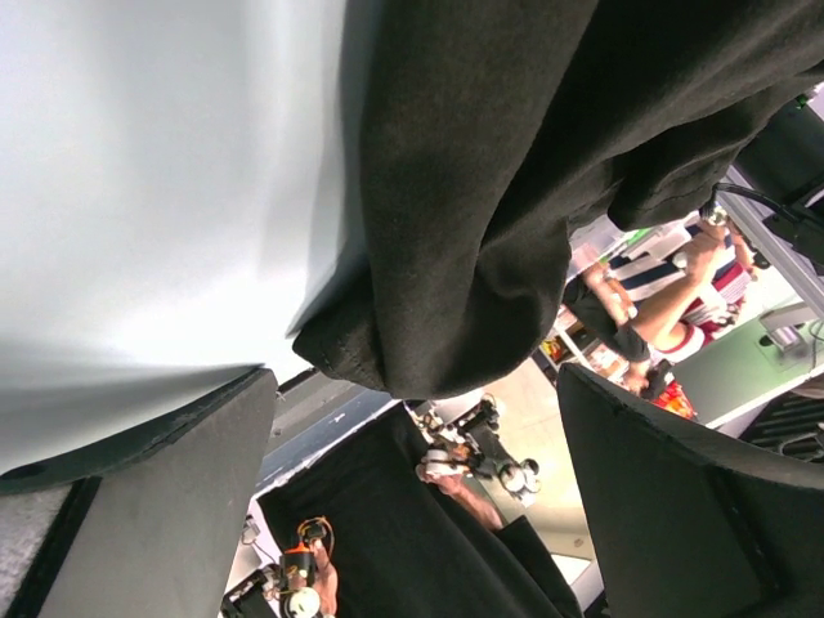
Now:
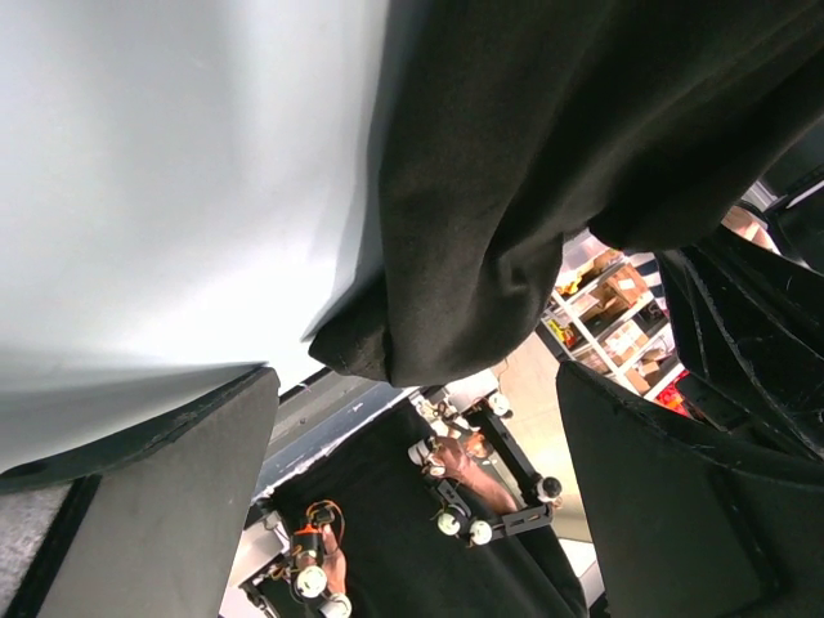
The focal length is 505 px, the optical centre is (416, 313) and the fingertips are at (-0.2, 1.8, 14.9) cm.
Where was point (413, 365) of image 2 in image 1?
[403, 371]
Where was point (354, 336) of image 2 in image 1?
[335, 331]
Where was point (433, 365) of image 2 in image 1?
[423, 372]
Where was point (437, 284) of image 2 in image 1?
[428, 279]
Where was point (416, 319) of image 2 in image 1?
[403, 320]
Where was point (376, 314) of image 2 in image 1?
[358, 307]
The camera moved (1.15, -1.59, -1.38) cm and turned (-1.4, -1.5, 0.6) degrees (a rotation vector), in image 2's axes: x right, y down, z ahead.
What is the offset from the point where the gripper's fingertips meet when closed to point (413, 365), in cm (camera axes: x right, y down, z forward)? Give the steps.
Same point in image 1: (403, 371)
Lens distortion: small
Corrected for the turn = (403, 371) rotated by (1.4, 1.5, -0.6) degrees = (417, 359)
Parallax in y = 359 − 365 = -6 px, too small to triangulate
Depth by eye ≈ 16.1 cm
Right of the camera = (x − centre x) × depth / focal length = (413 − 416) × 16.1 / 505 = -0.1 cm
Down from the camera = (y − centre y) × depth / focal length = (365 − 313) × 16.1 / 505 = 1.7 cm
From the fingertips = (right, down, depth) − fingertips = (-0.1, 1.7, 16.1) − (-0.2, 1.8, 14.9) = (0.1, -0.1, 1.2) cm
Is that point where the fingertips would close? maybe
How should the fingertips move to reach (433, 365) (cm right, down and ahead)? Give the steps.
Same point in image 1: (423, 372)
Lens distortion: small
Corrected for the turn = (423, 372) rotated by (1.4, 1.5, -0.6) degrees = (437, 359)
Parallax in y = 359 − 365 = -6 px, too small to triangulate
Depth by eye ≈ 16.4 cm
Right of the camera = (x − centre x) × depth / focal length = (433 − 416) × 16.4 / 505 = 0.6 cm
Down from the camera = (y − centre y) × depth / focal length = (365 − 313) × 16.4 / 505 = 1.7 cm
From the fingertips = (right, down, depth) − fingertips = (0.6, 1.7, 16.4) − (-0.2, 1.8, 14.9) = (0.8, -0.1, 1.5) cm
Is that point where the fingertips would close? maybe
